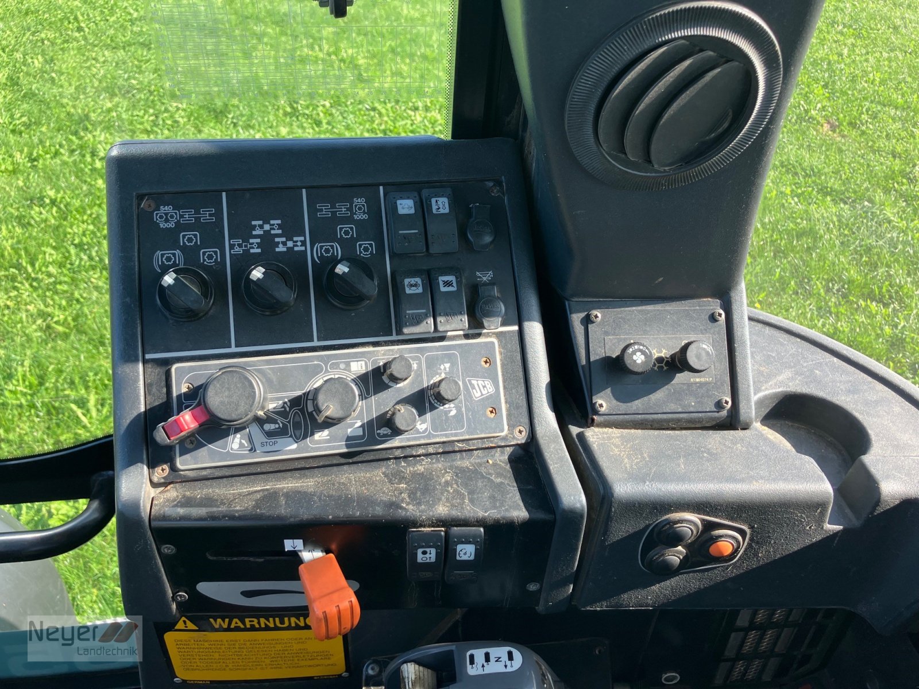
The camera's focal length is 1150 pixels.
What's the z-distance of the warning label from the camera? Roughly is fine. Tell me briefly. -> Roughly 902 mm.
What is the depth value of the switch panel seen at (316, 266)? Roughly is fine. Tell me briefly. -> About 845 mm from the camera.
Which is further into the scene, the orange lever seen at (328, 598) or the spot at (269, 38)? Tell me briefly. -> The spot at (269, 38) is the farther one.
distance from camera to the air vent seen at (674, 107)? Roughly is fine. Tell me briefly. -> The camera is 754 mm from the air vent seen at (674, 107).
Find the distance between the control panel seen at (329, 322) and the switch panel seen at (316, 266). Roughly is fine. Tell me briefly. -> Close to 43 mm.
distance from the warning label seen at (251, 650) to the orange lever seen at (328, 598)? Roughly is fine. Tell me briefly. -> Estimated: 160 mm.
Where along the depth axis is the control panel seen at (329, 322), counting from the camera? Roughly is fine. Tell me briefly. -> Roughly 838 mm from the viewpoint.
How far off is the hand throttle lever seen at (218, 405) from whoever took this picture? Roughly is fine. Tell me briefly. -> Estimated at 787 mm.
